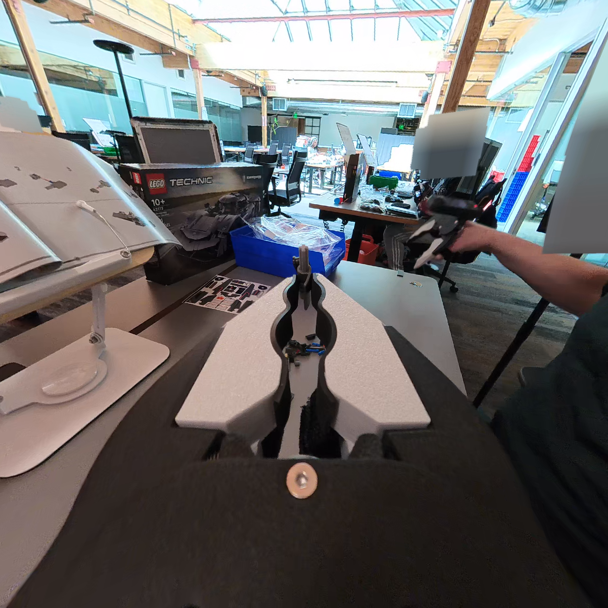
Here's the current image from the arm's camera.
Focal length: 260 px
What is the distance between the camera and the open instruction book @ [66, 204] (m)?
That's 0.335 meters.

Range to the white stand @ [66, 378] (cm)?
36.5 centimeters or so.

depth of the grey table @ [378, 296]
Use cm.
The grey table @ [378, 296] sits about 67.6 centimeters away.

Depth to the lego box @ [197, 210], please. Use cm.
Somewhere near 63.4 centimeters.

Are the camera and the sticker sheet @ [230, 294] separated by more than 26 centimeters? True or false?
True

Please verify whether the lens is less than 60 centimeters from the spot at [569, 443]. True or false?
True

